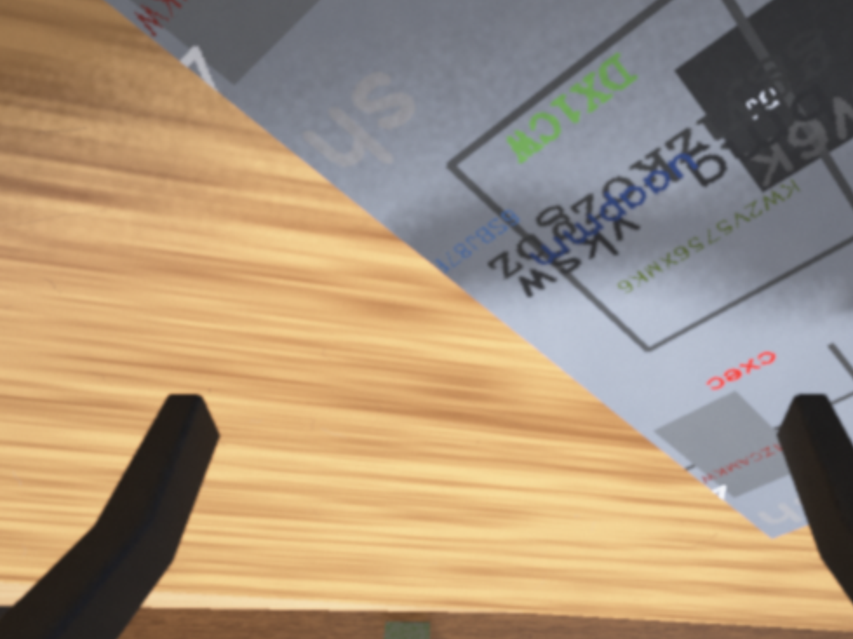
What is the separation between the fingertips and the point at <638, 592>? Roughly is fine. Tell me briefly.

Distance from the fingertips to the point at <638, 592>: 185mm.

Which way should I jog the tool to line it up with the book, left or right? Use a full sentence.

Horizontally, the book is offset from the gripper to the right.

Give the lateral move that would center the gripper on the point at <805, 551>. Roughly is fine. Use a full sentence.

The arm's lateral step to align the jaws with the point at <805, 551> is 104mm right.

